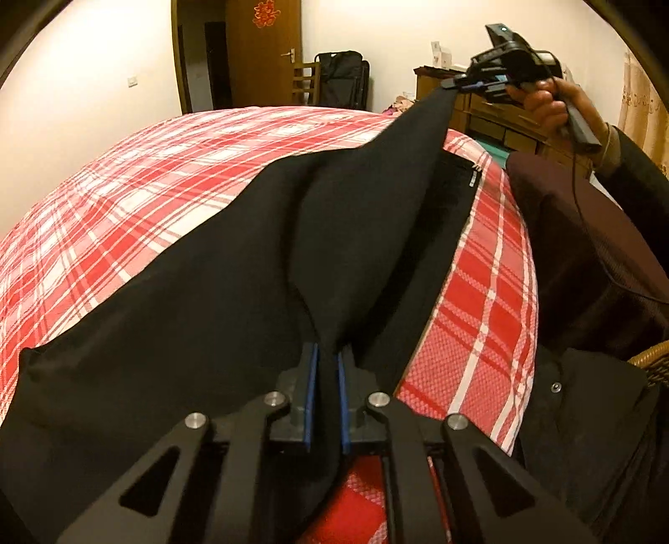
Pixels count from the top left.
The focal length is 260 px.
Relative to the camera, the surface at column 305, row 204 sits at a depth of 21 centimetres.
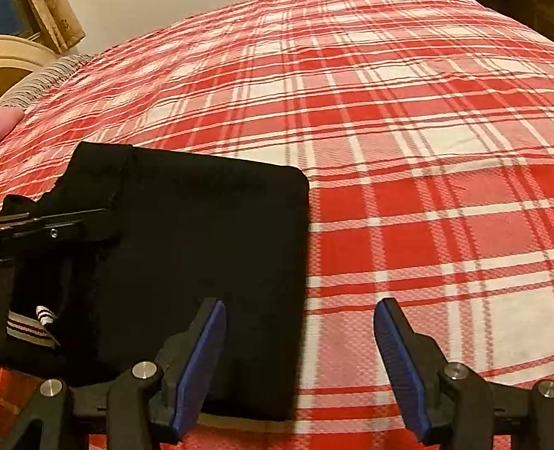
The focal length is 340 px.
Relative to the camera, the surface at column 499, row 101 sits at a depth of 27 centimetres.
